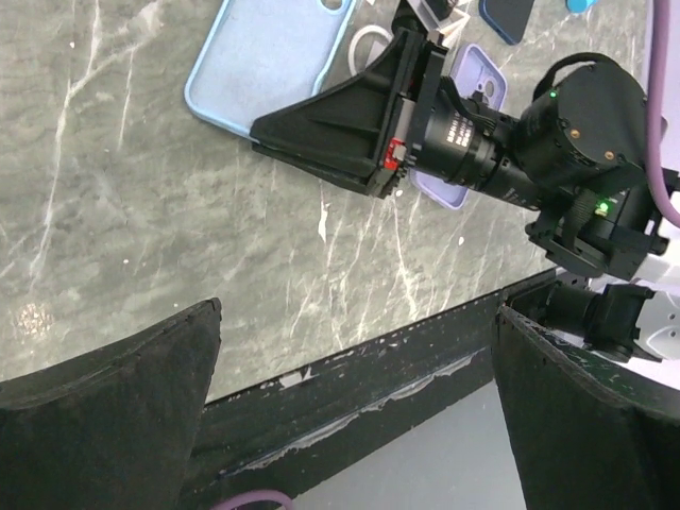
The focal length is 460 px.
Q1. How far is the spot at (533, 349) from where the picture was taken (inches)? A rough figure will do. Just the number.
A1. 4

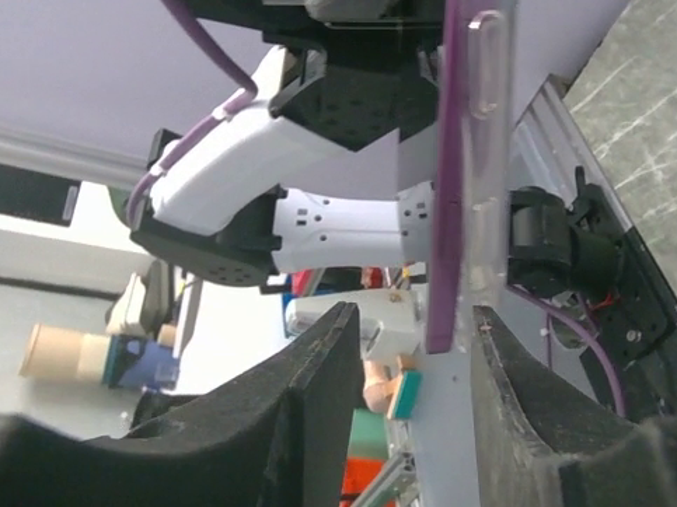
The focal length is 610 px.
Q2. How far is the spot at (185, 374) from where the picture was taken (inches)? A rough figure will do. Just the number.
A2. 113

